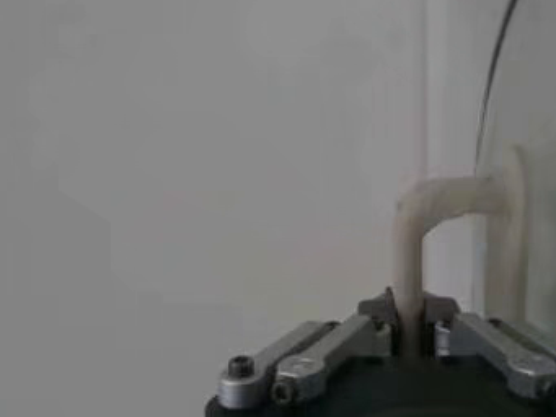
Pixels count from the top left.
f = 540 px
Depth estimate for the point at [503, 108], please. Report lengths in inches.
9.8in, roughly.

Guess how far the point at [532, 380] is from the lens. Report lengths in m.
About 0.139m from the camera.

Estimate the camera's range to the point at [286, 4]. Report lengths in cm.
49.8cm.

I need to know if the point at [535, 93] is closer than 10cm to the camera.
No.

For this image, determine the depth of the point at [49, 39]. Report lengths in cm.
It's about 50.4cm away.

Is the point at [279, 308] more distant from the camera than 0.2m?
Yes.

